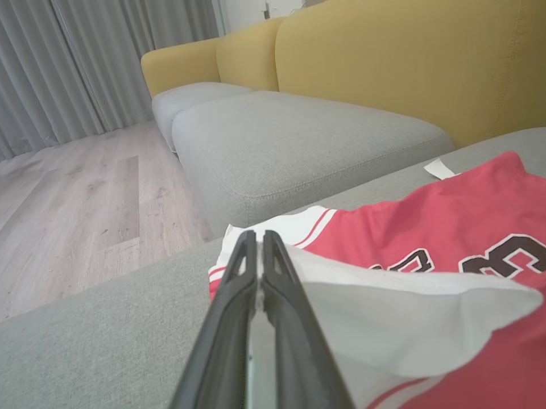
In this image, the yellow backrest seen at (406, 56) is behind the spot at pixel (275, 192) by roughly 23.6cm.
The estimated depth of the wood floor seen at (37, 227) from the camera is 125.7cm.
Depth-wise, the grey curtains seen at (8, 68) exceeds the spot at pixel (103, 370) by 228.0cm.
Between the spot at pixel (56, 36) and the spot at pixel (379, 184), the one that lies farther from the camera is the spot at pixel (56, 36).
The range from the camera to the spot at pixel (237, 57) is 187.8cm.
